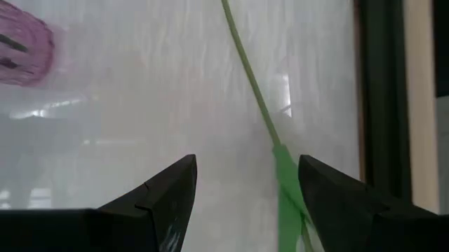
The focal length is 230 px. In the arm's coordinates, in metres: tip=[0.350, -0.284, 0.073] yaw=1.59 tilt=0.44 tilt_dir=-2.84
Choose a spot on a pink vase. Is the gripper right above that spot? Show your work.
Pink vase: at (25, 65)
Going straight down, the gripper lands at: (253, 156)
Gap right in the picture ~ -0.192 m
Gap up in the picture ~ 0.077 m
Picture right, in the arm's axes = (cos(yaw), sin(yaw)) = (cos(1.59), sin(1.59)) = (-0.019, 1.000)
Picture up, in the arm's axes = (-sin(yaw), cos(yaw)) = (-1.000, -0.019)
Move = gap right * picture right + gap up * picture up = -0.192 * (-0.019, 1.000) + 0.077 * (-1.000, -0.019) = (-0.073, -0.193) m
New position = tip + move = (0.350, -0.284) + (-0.073, -0.193) = (0.277, -0.477) m
Length of the move = sqrt((-0.073)**2 + (-0.193)**2) = 0.206 m
Lined up (within 0.02 m)? 0.206 >= 0.02, so no
